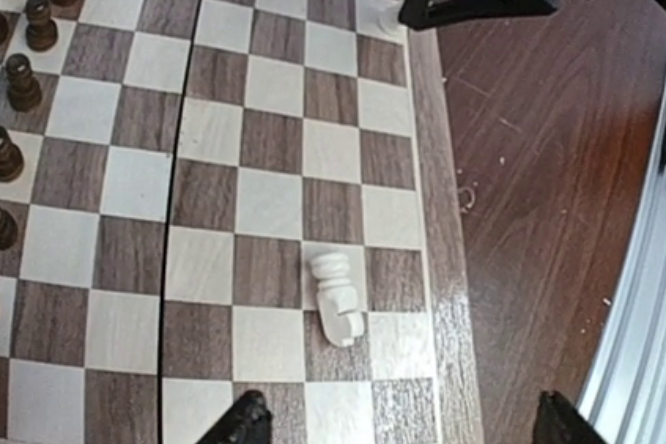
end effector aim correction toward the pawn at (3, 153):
Left by 15cm, then up by 2cm
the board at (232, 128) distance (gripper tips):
17cm
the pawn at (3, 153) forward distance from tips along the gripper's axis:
8cm
